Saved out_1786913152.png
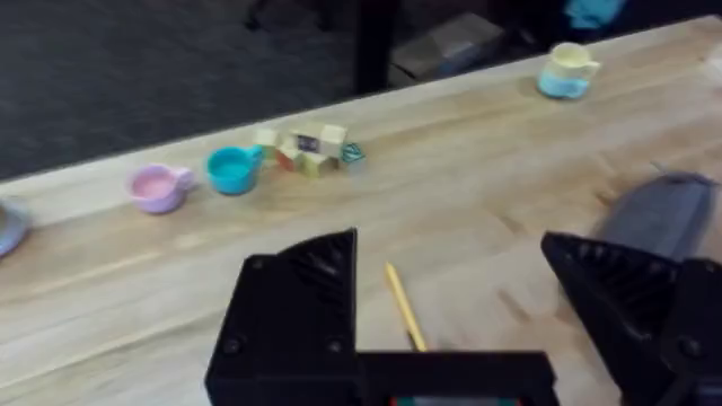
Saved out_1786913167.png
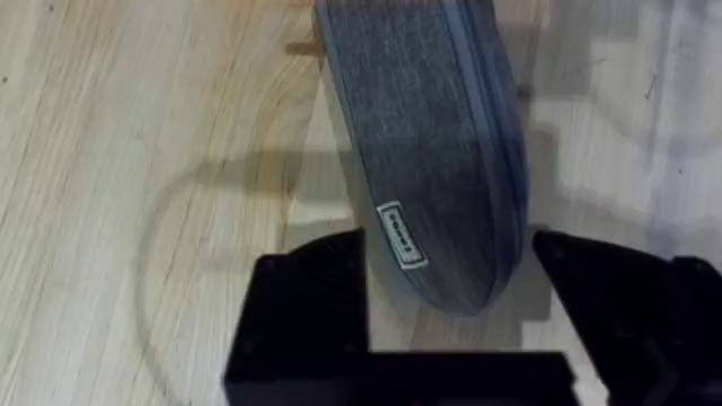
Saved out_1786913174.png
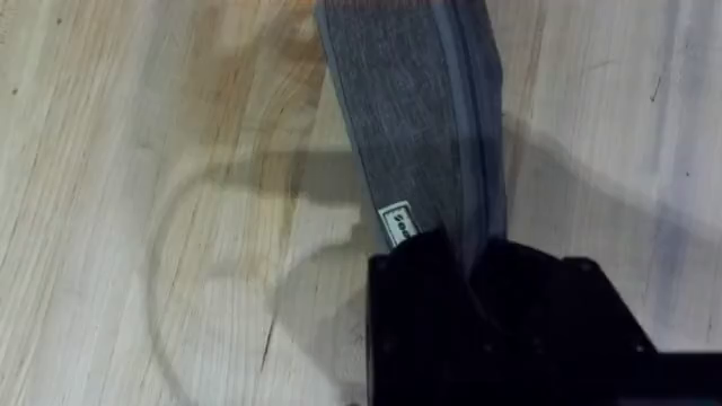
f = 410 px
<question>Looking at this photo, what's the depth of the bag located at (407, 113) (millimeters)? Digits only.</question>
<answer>209</answer>
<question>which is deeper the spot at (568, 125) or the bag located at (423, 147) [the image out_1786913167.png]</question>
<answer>spot at (568, 125)</answer>
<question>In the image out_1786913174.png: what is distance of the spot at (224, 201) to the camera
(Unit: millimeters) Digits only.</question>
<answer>263</answer>
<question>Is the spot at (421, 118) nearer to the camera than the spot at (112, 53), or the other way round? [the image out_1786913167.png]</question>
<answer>spot at (421, 118)</answer>
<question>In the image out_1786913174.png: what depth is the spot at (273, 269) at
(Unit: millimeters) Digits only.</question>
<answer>260</answer>
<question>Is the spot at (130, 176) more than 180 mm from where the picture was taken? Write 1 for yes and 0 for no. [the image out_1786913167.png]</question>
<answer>1</answer>
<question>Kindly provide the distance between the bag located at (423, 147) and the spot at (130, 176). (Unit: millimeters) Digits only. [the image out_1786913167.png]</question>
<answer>185</answer>
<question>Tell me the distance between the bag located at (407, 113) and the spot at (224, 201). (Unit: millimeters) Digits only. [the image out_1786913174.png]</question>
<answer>131</answer>
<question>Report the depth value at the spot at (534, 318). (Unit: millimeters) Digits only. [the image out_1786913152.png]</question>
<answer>466</answer>
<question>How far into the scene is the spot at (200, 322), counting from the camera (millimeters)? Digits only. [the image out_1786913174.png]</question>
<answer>256</answer>
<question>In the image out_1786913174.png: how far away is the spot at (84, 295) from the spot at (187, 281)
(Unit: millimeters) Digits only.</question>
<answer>64</answer>
